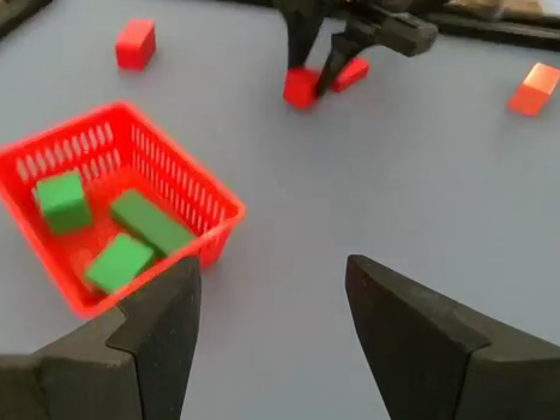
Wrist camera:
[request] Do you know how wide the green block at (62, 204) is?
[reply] 3 centimeters
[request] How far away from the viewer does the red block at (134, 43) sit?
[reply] 42 centimeters
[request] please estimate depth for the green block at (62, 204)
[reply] 27 centimeters
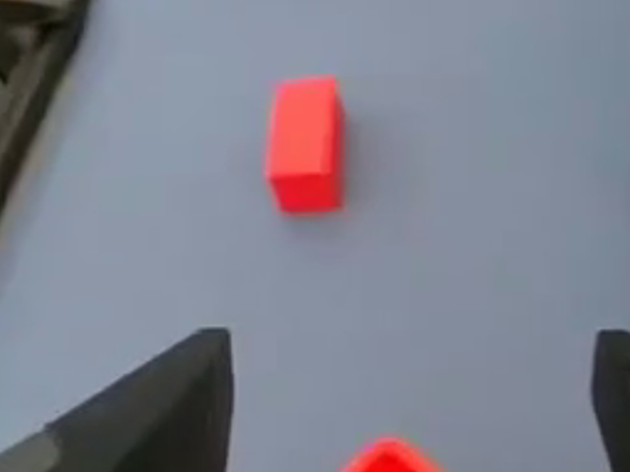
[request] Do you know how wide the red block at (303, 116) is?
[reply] 3 centimeters
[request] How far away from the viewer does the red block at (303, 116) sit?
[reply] 38 centimeters
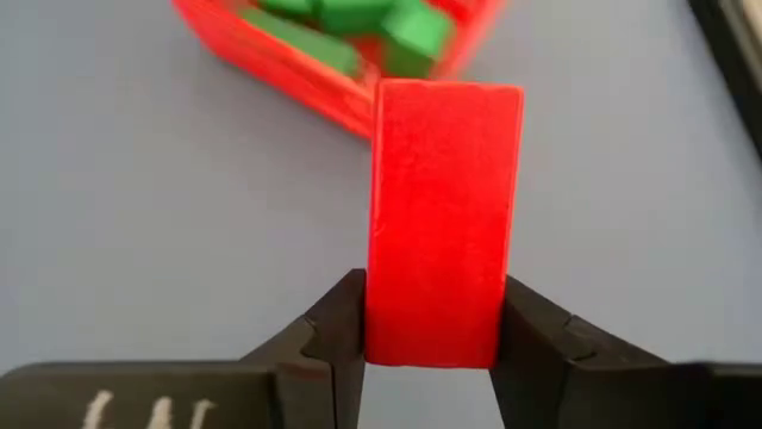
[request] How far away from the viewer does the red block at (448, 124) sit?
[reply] 8 centimeters
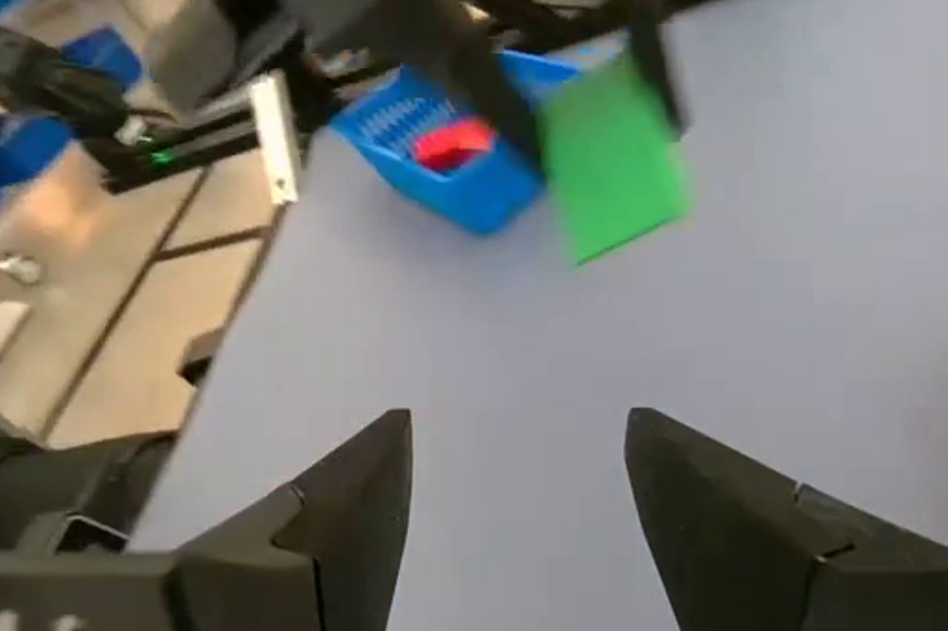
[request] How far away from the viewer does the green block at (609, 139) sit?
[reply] 15 centimeters
